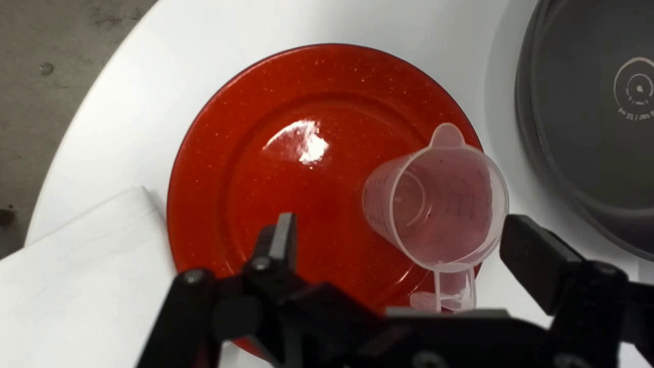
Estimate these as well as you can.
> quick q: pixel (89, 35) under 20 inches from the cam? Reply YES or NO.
NO.
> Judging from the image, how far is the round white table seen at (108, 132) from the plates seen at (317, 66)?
Around 6.9 inches.
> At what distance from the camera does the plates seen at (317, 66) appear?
Around 11.7 inches.
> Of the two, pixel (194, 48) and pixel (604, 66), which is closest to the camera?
Pixel (194, 48).
